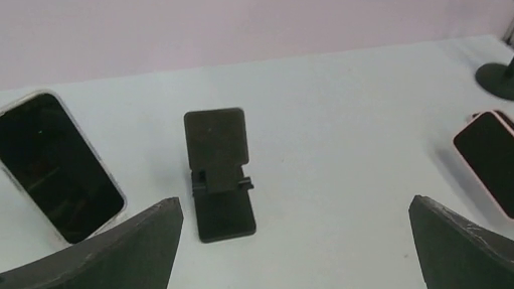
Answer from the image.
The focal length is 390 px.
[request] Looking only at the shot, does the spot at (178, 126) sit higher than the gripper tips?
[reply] yep
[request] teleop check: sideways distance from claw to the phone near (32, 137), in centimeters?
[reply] 24.6 to the left
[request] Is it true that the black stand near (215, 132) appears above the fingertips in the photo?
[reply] yep
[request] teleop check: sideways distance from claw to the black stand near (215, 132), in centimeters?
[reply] 9.3 to the left
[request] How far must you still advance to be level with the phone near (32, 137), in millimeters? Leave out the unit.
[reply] 158
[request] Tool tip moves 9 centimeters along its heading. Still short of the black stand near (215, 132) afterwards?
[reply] yep
